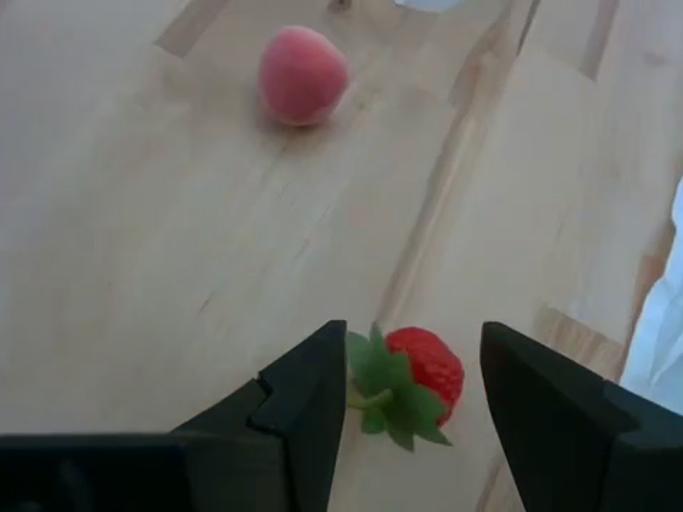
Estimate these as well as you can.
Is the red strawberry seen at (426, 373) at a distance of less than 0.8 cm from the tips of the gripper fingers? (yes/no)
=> no
